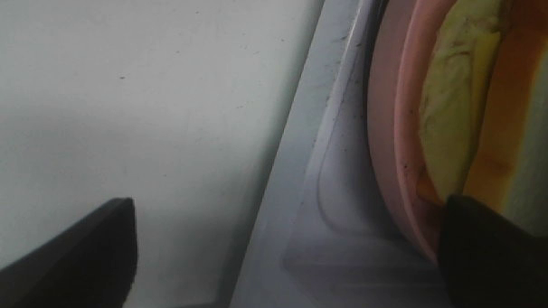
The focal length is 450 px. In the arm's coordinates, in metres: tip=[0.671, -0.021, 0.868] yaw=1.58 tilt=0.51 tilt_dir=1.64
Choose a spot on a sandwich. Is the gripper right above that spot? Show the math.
Sandwich: pixel (506, 94)
Where the gripper would land: (163, 104)
Gap right in the picture: about 0.144 m
Gap up in the picture: about 0.007 m
Picture right, in the arm's axes = (cos(yaw), sin(yaw)) = (cos(1.58), sin(1.58)) = (-0.009, 1.000)
Picture up, in the arm's axes = (-sin(yaw), cos(yaw)) = (-1.000, -0.009)
Move = gap right * picture right + gap up * picture up = 0.144 * (-0.009, 1.000) + 0.007 * (-1.000, -0.009) = (-0.008, 0.144) m
Goal = tip + move = (0.671, -0.021) + (-0.008, 0.144) = (0.663, 0.123) m
Distance to move = sqrt((-0.008)^2 + 0.144^2) = 0.144 m
Lined up (within 0.02 m)? 0.144 >= 0.02, so no
